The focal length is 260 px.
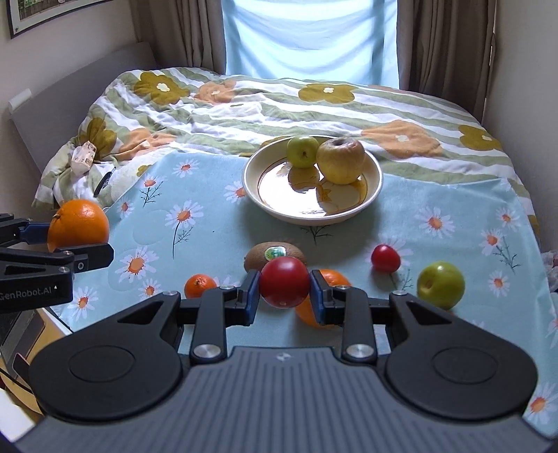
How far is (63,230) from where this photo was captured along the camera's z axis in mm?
140

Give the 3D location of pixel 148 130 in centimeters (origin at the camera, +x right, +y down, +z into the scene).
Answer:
(-60.1, -37.6, 101.6)

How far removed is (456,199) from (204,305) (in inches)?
16.18

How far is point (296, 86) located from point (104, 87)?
1085mm

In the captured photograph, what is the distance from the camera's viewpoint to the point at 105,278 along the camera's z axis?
0.972 ft

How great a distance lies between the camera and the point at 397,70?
4.307ft

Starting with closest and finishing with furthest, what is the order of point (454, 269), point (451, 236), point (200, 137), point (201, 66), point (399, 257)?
point (454, 269) → point (399, 257) → point (451, 236) → point (200, 137) → point (201, 66)

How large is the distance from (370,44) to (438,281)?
5.175 feet

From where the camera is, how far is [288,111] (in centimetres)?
101.0

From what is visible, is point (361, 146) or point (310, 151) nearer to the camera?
point (361, 146)

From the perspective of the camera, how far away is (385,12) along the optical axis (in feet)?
3.584

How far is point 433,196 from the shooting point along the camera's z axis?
1.182ft

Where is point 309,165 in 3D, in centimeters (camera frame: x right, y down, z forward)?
(4.2, -7.5, 39.7)

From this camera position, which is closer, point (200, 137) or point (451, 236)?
point (451, 236)

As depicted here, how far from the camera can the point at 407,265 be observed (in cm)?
28.2

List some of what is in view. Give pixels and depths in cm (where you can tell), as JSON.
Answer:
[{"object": "cream bowl", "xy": [373, 188], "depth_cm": 34.3}, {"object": "red tomato", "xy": [284, 282], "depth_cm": 12.9}, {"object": "green apple", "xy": [441, 285], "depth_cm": 21.3}, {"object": "yellow apple", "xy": [341, 160], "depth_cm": 33.8}, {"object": "small mandarin", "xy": [200, 285]}]

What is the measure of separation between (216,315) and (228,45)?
1875mm

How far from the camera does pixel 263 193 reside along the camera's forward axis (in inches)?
14.93
